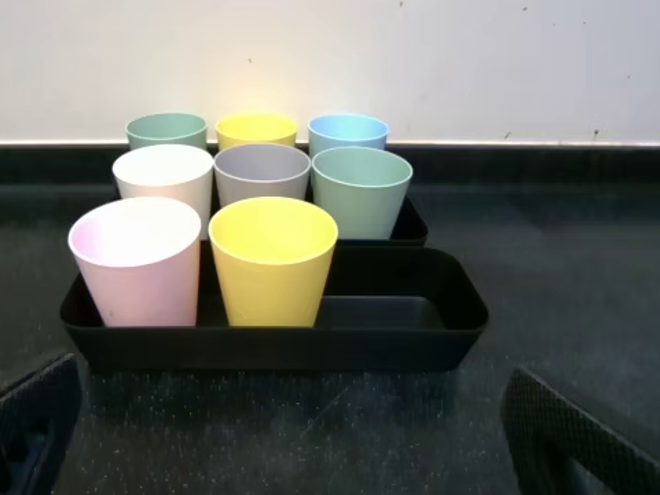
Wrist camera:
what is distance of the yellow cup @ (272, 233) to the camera approx. 29.1 cm
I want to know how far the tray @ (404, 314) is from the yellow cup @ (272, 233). approx. 11.6 cm
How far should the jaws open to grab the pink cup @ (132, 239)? approx. 6.4 cm
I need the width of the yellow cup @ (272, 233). approx. 6.3 cm
